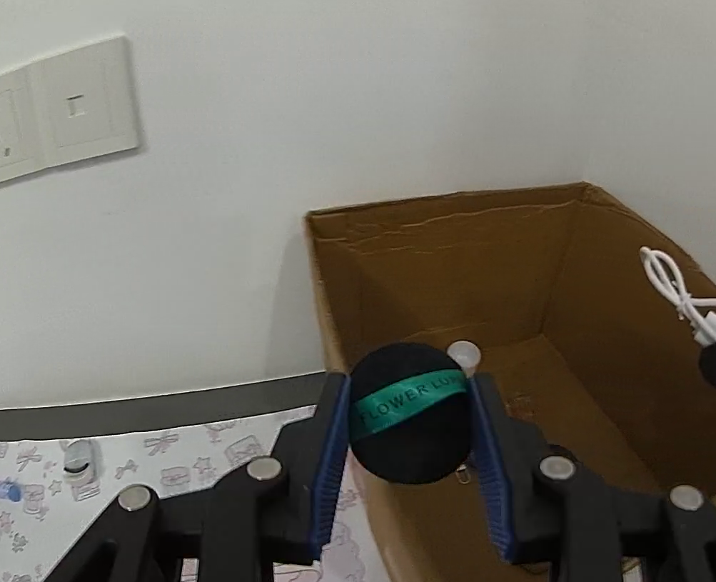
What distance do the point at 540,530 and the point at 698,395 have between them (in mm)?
333

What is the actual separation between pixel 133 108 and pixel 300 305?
9.52 inches

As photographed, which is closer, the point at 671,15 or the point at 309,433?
the point at 309,433

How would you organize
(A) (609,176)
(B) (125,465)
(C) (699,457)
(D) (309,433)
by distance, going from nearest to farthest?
(D) (309,433) → (C) (699,457) → (A) (609,176) → (B) (125,465)

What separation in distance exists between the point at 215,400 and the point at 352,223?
26.7cm

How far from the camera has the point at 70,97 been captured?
248 mm

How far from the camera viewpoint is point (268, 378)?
49.0 centimetres

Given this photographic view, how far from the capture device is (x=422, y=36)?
0.283 meters

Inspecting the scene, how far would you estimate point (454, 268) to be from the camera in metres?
0.406

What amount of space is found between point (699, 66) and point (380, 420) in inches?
13.10

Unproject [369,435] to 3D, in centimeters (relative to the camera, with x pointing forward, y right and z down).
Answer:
(11.2, 0.2, 3.8)

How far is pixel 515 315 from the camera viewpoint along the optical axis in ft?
1.551

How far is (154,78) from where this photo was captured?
263 mm

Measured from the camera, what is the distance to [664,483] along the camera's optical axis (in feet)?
1.053

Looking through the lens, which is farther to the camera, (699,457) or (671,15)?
(699,457)

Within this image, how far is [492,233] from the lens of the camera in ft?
1.274

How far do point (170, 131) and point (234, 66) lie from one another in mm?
68

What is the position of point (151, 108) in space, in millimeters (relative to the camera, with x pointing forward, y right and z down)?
(277, -155, -130)

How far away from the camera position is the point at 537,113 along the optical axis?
1.121 feet

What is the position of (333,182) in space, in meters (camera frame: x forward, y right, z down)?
(0.351, -0.021, -0.088)

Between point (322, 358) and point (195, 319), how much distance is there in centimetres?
14.8

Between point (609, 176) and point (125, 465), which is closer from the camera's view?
point (609, 176)

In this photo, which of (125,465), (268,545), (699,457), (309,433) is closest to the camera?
(268,545)
